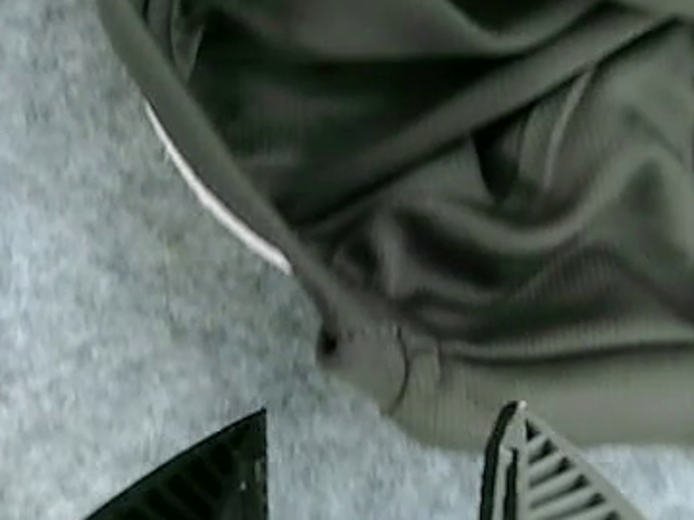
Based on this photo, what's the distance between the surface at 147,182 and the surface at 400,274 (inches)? 1.8 in
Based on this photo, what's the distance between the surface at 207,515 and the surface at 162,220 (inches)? 2.4 in
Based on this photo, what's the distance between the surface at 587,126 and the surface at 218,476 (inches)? 3.4 in
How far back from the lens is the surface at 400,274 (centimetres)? 14.6 cm
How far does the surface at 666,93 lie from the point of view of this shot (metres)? 0.154 m
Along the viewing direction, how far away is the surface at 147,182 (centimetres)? 14.9 cm
